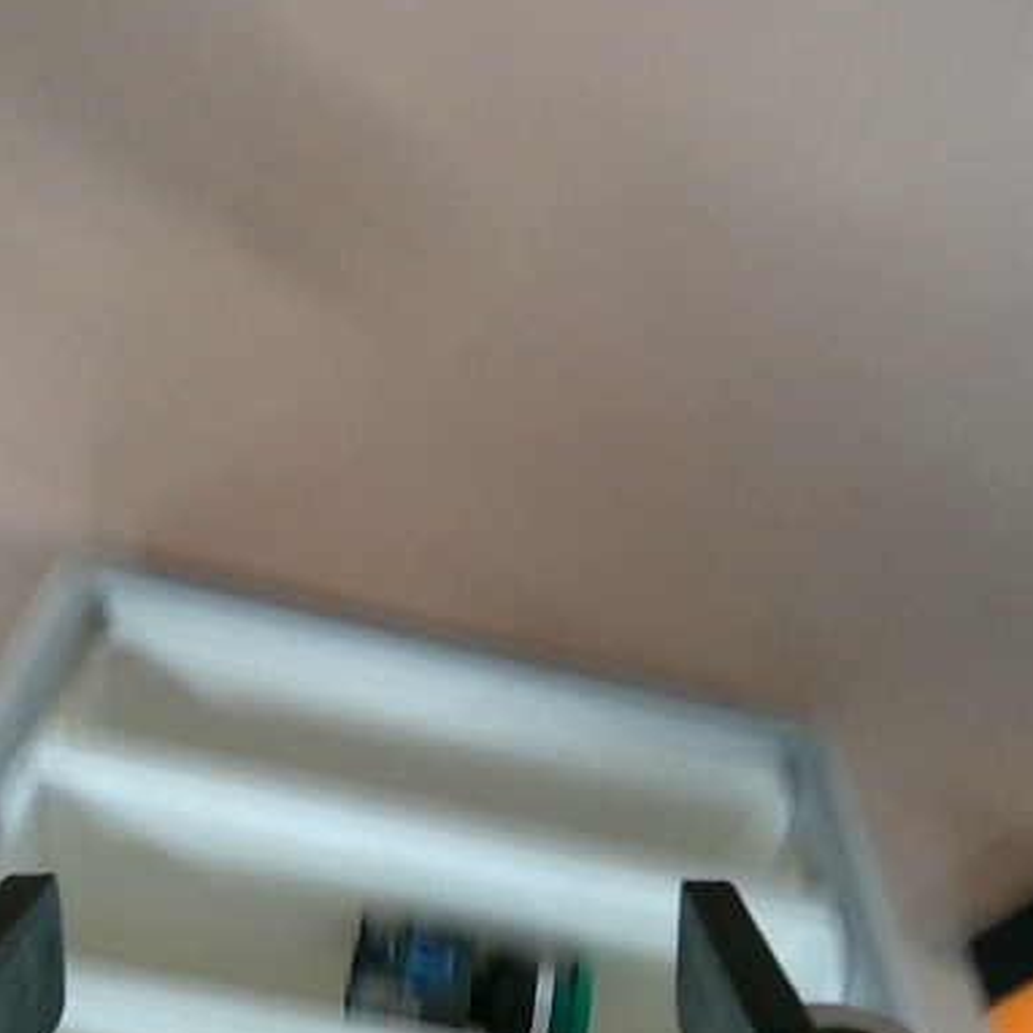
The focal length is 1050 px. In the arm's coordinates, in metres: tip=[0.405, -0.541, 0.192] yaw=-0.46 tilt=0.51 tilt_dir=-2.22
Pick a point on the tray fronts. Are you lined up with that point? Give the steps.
Tray fronts: pixel (377, 815)
Where the gripper would land: (463, 388)
Error right in the image: about -0.020 m
Error up in the image: about -0.103 m
Image right, in the arm's axes = (cos(yaw), sin(yaw)) = (cos(-0.46), sin(-0.46)) = (0.896, -0.444)
Image up, in the arm's axes = (-sin(yaw), cos(yaw)) = (0.444, 0.896)
Move = error right * image right + error up * image up = -0.020 * (0.896, -0.444) + (-0.103) * (0.444, 0.896) = (-0.064, -0.083) m
Goal = tip + move = (0.405, -0.541) + (-0.064, -0.083) = (0.341, -0.624) m
Length of the move = sqrt((-0.064)^2 + (-0.083)^2) = 0.105 m
Lined up (within 0.02 m)? 0.105 >= 0.02, so no
